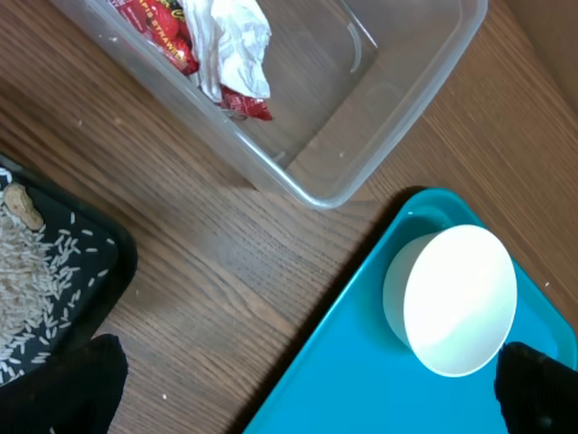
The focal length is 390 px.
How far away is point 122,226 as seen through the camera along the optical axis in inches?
9.96

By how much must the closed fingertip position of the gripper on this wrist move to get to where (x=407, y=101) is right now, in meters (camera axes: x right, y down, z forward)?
(0.065, -0.101, 0.130)

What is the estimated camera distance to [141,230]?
25.8 cm

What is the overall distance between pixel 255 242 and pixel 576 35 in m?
0.366

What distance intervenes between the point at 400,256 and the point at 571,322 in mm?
277

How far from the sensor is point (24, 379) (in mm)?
71

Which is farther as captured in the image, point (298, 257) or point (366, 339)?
point (366, 339)

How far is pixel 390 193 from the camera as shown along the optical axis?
33.0 centimetres

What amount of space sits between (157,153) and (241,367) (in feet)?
0.526

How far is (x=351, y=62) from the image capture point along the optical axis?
1.023ft

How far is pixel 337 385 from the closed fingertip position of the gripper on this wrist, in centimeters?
24.4

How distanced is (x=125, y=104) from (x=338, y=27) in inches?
6.77

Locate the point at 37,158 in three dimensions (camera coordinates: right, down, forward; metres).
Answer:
(-0.146, -0.034, 0.236)

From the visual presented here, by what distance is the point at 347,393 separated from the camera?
0.318 m

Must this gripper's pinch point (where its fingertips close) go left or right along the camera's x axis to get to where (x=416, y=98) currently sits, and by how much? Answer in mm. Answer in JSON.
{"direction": "right", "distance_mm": 68}

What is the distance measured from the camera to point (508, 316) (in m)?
0.317

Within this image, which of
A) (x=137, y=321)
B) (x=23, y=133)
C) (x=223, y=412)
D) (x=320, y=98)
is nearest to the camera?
(x=23, y=133)

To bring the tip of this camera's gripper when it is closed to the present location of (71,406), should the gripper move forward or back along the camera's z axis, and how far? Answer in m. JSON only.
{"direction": "back", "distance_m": 0.018}

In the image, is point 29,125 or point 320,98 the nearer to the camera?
point 29,125

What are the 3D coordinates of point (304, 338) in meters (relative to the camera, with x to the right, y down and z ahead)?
(0.012, 0.094, 0.303)

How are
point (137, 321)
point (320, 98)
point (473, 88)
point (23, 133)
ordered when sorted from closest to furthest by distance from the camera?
point (23, 133) → point (137, 321) → point (320, 98) → point (473, 88)

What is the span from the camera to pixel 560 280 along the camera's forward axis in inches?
16.56

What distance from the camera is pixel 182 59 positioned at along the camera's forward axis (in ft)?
0.816

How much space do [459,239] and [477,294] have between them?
6.4cm

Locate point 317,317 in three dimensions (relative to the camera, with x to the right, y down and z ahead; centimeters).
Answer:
(2.3, 7.9, 30.7)

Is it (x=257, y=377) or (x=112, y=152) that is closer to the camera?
(x=112, y=152)

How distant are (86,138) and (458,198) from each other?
11.37 inches
